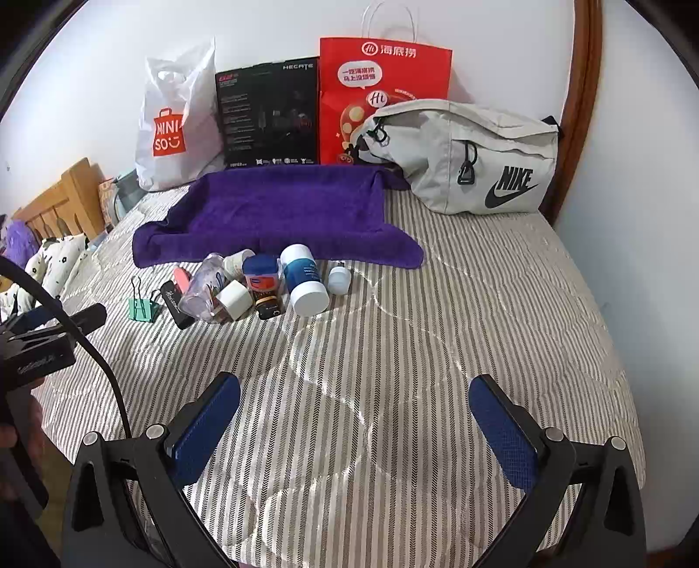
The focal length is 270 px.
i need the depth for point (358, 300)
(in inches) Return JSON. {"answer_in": 11.0}
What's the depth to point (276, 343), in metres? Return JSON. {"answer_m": 0.241}
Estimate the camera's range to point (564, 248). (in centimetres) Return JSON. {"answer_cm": 37.5}
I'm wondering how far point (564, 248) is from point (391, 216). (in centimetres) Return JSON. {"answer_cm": 33.0}
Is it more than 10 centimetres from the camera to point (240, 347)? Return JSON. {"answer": true}
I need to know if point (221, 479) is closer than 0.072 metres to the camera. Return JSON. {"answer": false}
